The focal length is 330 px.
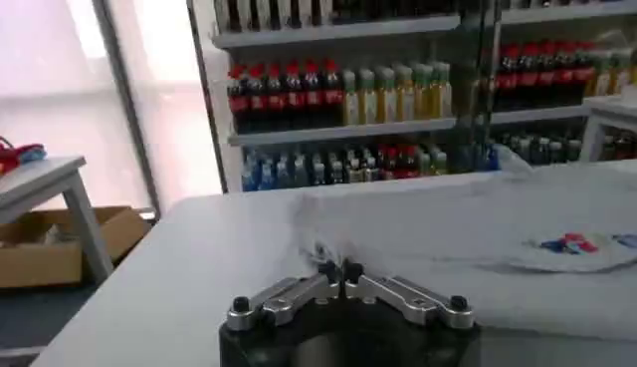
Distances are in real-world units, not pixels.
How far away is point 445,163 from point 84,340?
1.32m

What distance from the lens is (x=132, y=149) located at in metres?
1.90

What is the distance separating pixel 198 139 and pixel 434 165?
1.31 m

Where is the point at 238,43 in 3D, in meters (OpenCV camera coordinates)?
(-0.291, -0.517, 1.176)

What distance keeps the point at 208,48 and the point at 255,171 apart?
502mm

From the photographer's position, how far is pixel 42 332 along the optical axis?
1.39m

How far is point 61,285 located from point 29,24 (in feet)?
4.36

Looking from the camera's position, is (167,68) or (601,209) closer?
(601,209)

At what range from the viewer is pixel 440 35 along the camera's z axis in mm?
1471

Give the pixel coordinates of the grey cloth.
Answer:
(447,239)

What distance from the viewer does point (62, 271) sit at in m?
1.59

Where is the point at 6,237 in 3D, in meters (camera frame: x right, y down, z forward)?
(-1.806, 0.289, 1.886)

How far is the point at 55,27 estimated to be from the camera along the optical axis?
1664mm

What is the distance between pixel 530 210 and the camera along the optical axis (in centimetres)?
43.7

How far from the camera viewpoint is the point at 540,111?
1.29 metres

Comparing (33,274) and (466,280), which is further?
(33,274)

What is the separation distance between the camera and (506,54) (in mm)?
1254

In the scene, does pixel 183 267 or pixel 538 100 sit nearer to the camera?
pixel 183 267
